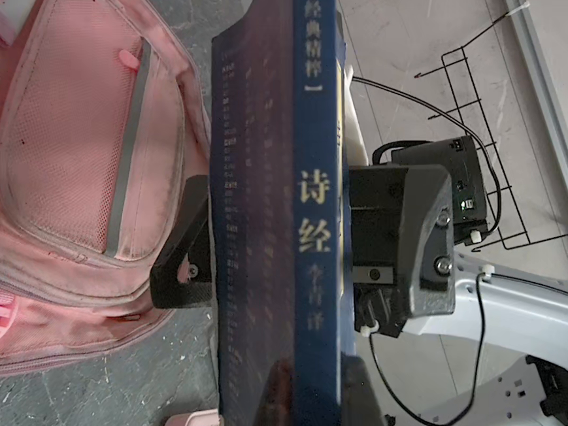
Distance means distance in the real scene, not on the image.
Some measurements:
[request] What is the distance between the point at 16,112 and the point at 155,64, measured point to point? A rough figure will do. Tell me briefly.
[reply] Just about 17cm.
[request] Which has the lower depth value, the point at 508,102 or the point at 155,64? Answer in a sentence.
[reply] The point at 155,64 is nearer.
[request] Seen from the camera, which is farther off, the point at 17,301 or the point at 382,424? Answer in a sentence.
[reply] I'd go with the point at 17,301.
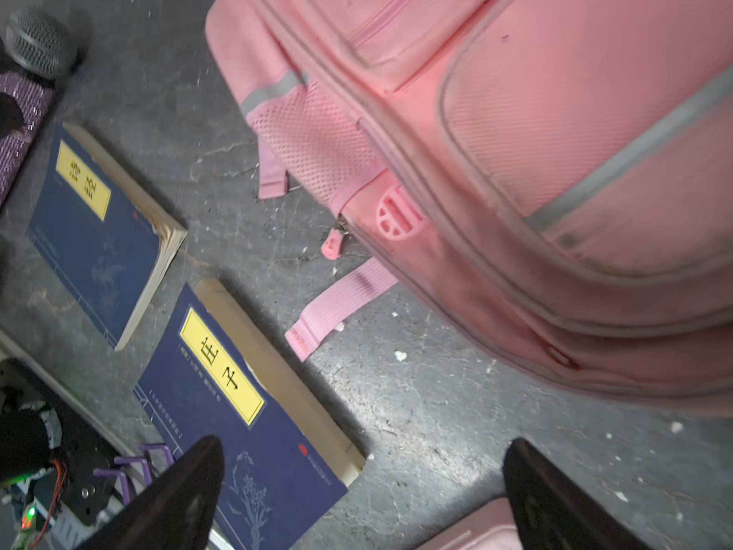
[request] What is the distance between the point at 82,503 and the point at 437,71, measured point to point? A rough figure will do. Tell me briefly.
[reply] Just about 45cm.
[request] Which has the lower depth value, the point at 82,503 or the point at 630,35? Answer in a sentence.
[reply] The point at 630,35 is nearer.
[request] Seen from the camera, which is farther off, the point at 601,393 or the point at 192,128? Answer in a sentence.
[reply] I'd go with the point at 192,128.
